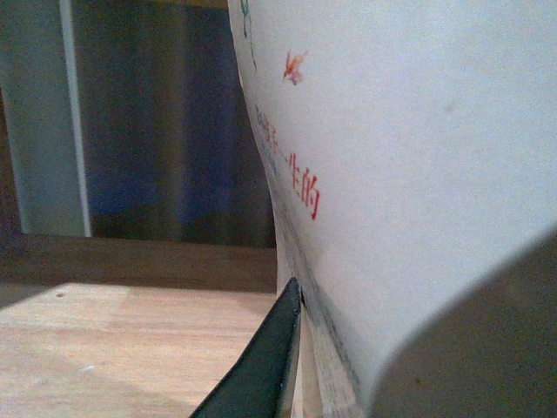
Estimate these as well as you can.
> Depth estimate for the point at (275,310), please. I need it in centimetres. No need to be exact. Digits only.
8
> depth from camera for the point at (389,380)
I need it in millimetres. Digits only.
64
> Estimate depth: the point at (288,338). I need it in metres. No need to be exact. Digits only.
0.07
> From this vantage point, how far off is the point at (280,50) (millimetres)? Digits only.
76
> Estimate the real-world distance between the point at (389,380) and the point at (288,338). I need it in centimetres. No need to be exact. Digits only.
2
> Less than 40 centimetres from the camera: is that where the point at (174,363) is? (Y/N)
Y
